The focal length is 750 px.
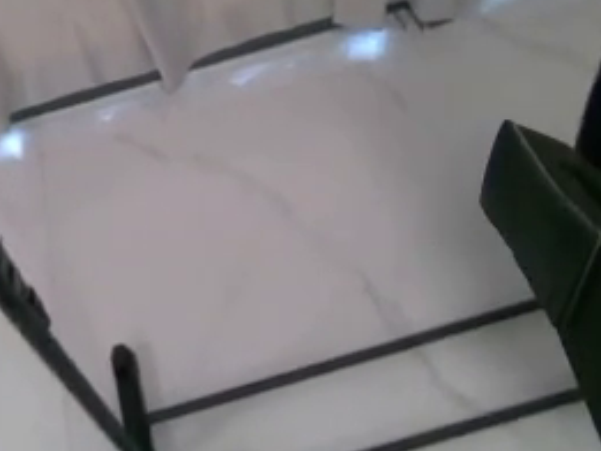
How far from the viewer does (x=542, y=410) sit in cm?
114.0

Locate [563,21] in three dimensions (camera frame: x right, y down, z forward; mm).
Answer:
(497, -398, 1553)

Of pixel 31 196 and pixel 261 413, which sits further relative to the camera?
pixel 31 196

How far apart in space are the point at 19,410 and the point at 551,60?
1142 mm

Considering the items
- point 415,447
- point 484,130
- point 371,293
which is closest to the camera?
point 415,447

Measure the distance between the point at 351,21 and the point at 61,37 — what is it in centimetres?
58.3

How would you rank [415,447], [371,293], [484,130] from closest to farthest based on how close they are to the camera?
1. [415,447]
2. [371,293]
3. [484,130]

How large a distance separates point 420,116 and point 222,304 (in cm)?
51.9

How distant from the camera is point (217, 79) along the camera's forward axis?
152.1 centimetres

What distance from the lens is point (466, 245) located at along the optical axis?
4.233 feet

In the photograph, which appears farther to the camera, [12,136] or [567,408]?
[12,136]

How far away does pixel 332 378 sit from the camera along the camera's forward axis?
3.841 ft

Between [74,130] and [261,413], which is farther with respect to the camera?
[74,130]

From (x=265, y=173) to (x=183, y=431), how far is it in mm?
490

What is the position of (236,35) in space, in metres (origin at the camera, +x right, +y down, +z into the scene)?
(-0.132, -0.389, 1.519)

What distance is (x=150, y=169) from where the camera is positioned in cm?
140.8

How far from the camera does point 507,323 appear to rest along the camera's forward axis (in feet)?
3.975

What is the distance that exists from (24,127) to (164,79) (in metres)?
0.314

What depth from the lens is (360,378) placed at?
117.0 centimetres

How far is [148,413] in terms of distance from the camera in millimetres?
1143

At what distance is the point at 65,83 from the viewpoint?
147.7 cm

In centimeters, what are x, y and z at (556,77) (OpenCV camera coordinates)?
(45.8, -27.6, 147.6)

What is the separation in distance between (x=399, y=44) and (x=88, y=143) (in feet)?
2.144
